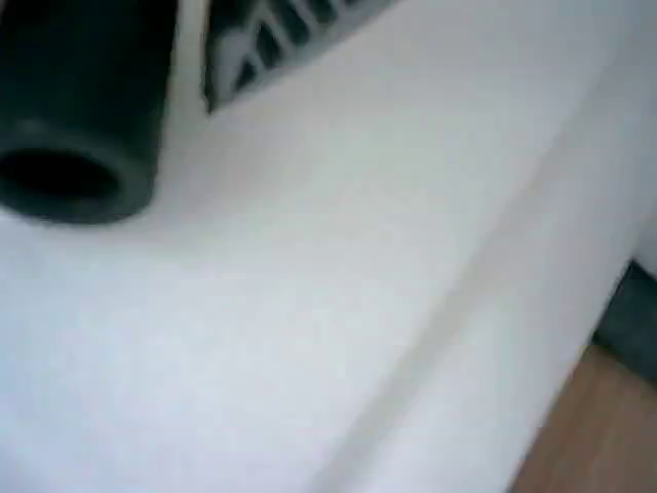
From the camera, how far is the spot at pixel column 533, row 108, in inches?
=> 4.7 inches
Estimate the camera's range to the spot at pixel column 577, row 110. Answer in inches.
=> 4.6 inches
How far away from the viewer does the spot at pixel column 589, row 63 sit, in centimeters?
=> 11.3 centimeters
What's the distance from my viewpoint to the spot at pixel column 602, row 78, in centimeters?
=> 11.4 centimeters
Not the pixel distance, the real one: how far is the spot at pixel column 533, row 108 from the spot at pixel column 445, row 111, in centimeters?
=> 2.2 centimeters
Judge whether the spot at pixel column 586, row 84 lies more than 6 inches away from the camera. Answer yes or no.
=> no
